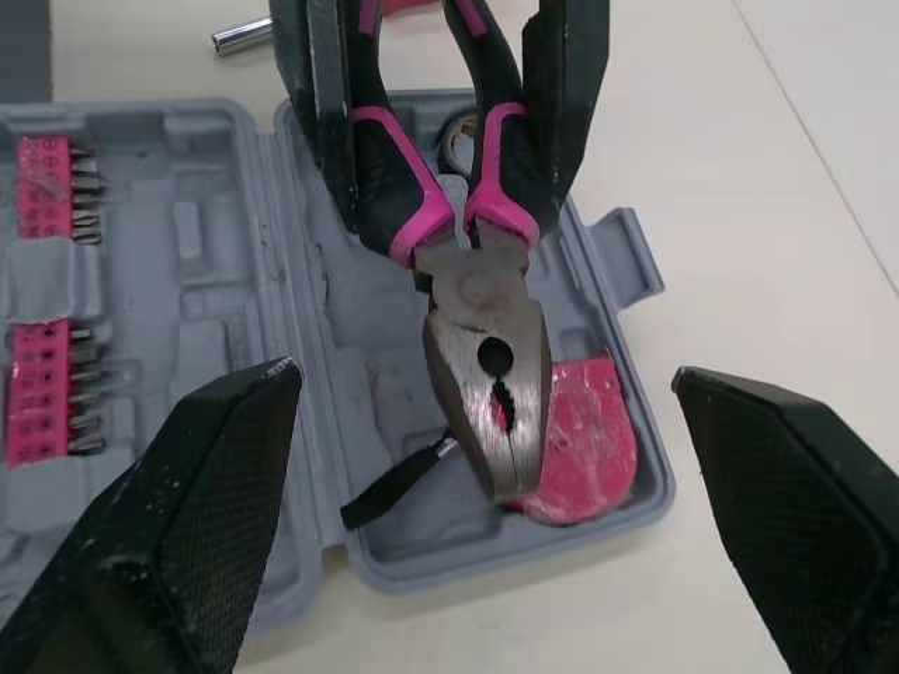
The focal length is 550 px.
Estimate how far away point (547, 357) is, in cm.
11.5
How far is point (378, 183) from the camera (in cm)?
12.4
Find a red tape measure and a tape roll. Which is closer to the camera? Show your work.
Red tape measure: pixel (585, 428), depth ≈ 20.0 cm
Tape roll: pixel (461, 136), depth ≈ 24.9 cm
Comparison: 20.0 < 24.9
Closer: red tape measure
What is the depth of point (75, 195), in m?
0.201
